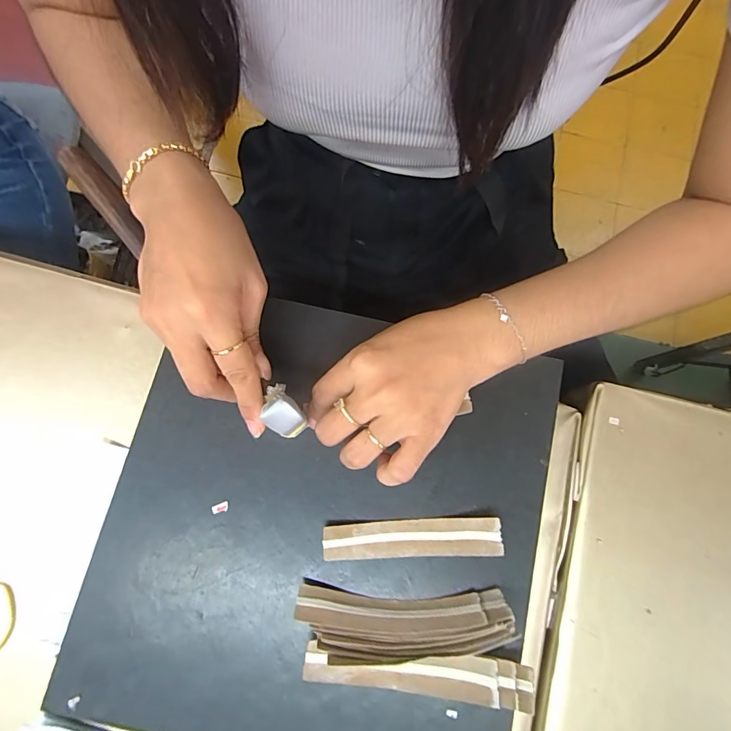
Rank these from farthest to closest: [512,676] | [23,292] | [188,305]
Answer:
[23,292], [512,676], [188,305]

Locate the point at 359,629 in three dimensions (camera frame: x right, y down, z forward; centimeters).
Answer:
(-0.4, 16.7, 25.4)

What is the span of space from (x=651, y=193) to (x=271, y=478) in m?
1.340

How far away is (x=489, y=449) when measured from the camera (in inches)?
11.81

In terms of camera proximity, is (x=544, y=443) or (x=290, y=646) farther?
(x=544, y=443)

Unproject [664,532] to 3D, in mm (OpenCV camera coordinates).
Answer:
(227, 127, 305)

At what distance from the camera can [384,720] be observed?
10.31 inches

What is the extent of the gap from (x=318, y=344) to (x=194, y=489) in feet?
0.452

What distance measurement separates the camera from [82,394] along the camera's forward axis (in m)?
0.319

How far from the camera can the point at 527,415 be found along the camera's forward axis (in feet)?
0.991

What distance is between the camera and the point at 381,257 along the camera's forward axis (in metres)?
0.403

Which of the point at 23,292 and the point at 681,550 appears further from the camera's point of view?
the point at 23,292

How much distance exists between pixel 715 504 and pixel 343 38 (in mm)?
405

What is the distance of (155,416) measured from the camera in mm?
298

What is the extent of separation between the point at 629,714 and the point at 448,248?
0.392 metres

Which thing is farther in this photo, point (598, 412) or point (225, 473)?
point (598, 412)

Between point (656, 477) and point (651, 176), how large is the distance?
3.896ft

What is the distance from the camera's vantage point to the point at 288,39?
0.196 meters

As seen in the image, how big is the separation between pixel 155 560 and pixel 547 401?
30.4 cm

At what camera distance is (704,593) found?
11.63 inches

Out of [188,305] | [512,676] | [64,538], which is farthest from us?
[64,538]

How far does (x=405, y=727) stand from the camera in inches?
10.31

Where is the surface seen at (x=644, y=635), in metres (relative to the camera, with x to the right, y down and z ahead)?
(0.202, 0.196, 0.291)
